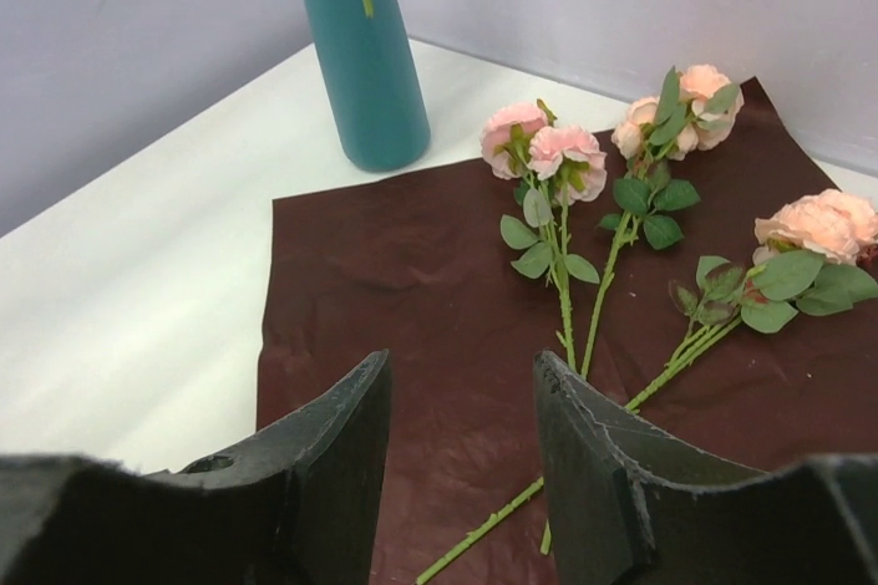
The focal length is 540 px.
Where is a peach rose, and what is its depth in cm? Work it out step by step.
Position in the image: (563, 146)
Edges: (538, 132), (601, 187)
Size in pixels = sqrt((601 - 538)^2 + (187 - 132)^2) = 84 px
Actual size: about 7.9 cm
Depth = focal length * actual size / size in pixels = 540 * 7.9 / 84 = 50.8 cm
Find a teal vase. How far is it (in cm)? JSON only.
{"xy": [361, 42], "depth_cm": 46.3}
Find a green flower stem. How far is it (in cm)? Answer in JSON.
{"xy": [529, 492], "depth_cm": 35.5}
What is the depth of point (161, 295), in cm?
50.6
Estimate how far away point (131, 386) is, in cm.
44.6
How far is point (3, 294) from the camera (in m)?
0.53
